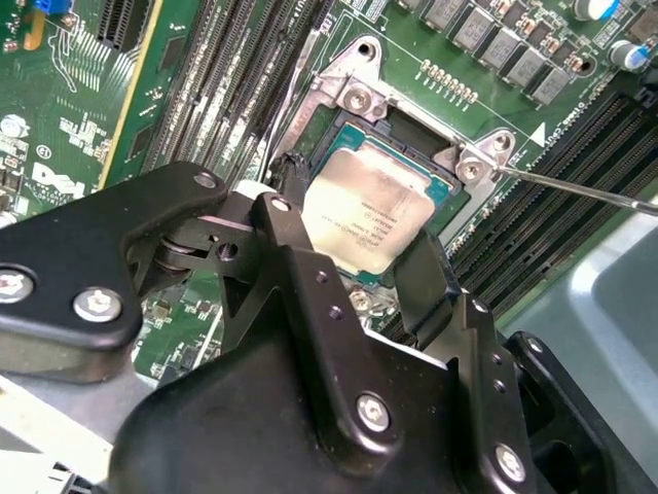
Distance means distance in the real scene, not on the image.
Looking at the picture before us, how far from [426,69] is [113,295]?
0.113 meters

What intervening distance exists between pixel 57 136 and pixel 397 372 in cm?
14.3

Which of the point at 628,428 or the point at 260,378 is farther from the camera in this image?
the point at 628,428

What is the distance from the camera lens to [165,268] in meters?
0.102

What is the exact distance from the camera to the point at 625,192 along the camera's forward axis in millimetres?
149

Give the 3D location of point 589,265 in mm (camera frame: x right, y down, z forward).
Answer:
(108, 9, 166)

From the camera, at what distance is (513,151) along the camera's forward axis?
144mm

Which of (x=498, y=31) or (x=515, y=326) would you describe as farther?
(x=515, y=326)

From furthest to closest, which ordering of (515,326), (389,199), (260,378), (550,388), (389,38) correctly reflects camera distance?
(515,326)
(389,199)
(389,38)
(550,388)
(260,378)

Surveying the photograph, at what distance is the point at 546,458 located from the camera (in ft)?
0.315

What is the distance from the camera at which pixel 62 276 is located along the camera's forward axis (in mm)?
62

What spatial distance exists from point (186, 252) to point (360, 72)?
77 millimetres

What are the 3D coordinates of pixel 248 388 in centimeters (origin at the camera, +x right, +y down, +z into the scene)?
(-1.3, 2.3, 6.4)

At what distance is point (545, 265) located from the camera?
167 mm

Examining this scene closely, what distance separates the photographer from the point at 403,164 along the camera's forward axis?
5.55 inches

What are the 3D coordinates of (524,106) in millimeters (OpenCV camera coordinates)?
(66, -46, 135)

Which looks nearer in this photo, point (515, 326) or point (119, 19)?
point (119, 19)

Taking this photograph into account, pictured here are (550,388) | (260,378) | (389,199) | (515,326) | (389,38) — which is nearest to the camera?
(260,378)

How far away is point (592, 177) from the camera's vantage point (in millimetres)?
146

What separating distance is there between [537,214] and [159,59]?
137 mm

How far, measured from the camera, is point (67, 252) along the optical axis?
2.62 inches

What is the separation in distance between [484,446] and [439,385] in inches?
0.74

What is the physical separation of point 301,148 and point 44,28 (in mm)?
88
